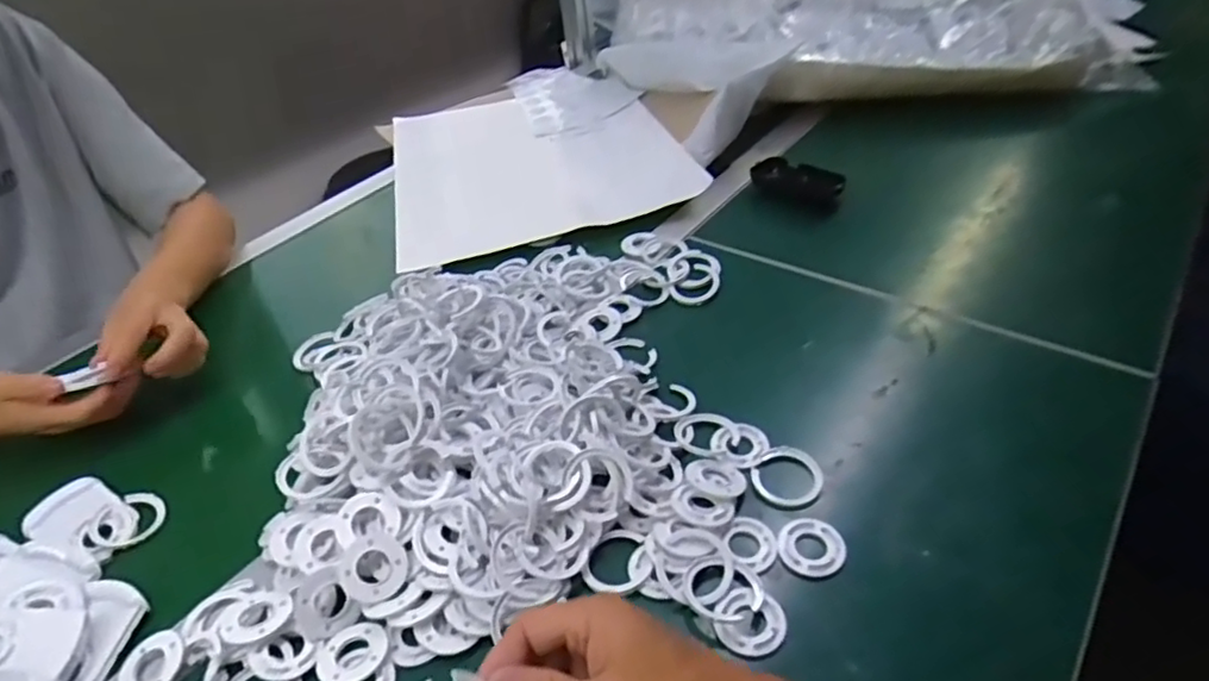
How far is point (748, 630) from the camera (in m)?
0.436
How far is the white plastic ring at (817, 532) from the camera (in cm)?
47.5
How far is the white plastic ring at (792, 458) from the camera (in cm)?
52.1
